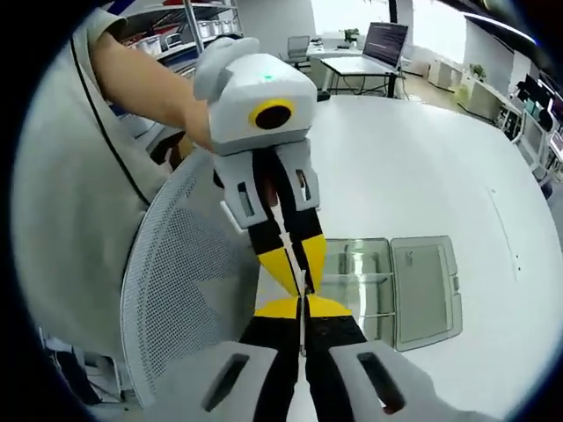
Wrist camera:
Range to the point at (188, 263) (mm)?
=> 233 mm
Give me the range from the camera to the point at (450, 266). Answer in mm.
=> 206 mm
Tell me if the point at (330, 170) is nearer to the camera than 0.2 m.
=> nope
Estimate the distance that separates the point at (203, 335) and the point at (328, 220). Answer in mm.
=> 292 mm
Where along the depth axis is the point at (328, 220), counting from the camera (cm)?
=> 32 cm
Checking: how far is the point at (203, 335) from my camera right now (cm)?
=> 22 cm
